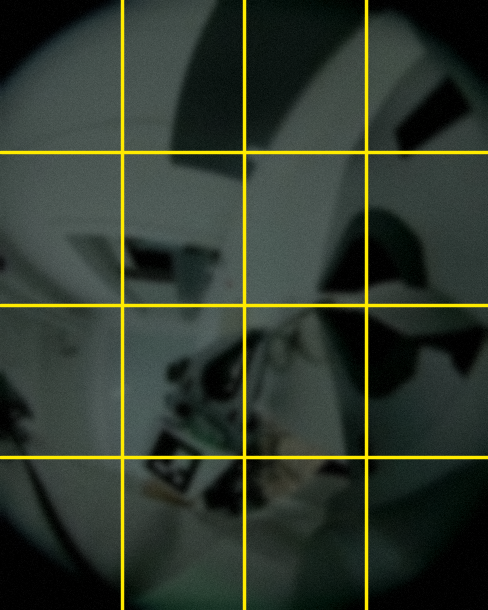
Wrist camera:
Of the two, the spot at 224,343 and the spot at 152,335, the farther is the spot at 152,335.
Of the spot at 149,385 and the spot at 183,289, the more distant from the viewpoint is the spot at 149,385.
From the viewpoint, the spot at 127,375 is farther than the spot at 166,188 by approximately 1.55 m.
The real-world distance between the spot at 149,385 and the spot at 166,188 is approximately 2.95 m.
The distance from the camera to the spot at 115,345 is 2.06 m.
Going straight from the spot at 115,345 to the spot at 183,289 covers 2.24 m.
